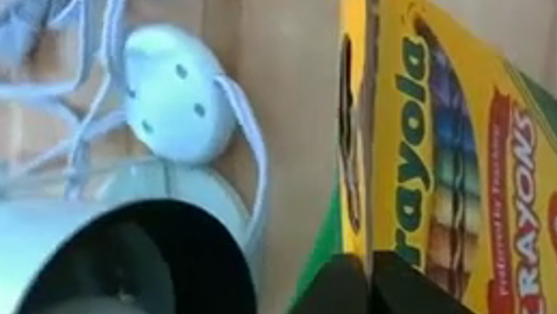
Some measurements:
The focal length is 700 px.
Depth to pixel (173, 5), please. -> about 0.336 meters
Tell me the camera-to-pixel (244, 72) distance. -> about 0.323 meters
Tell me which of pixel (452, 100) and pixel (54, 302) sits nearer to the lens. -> pixel (452, 100)
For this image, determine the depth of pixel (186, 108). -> about 0.308 meters
